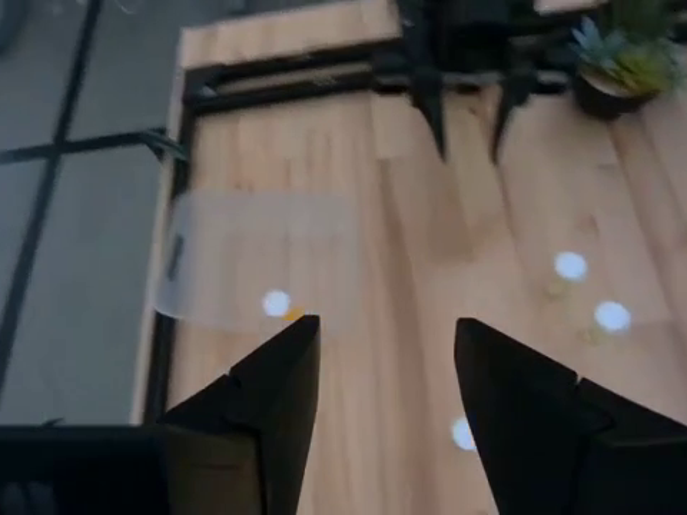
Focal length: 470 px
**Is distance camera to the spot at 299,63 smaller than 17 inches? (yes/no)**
no

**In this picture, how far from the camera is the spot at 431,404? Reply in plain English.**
18 inches from the camera.

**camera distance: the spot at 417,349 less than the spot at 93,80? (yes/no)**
yes

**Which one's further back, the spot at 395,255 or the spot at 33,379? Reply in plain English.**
Probably the spot at 33,379.

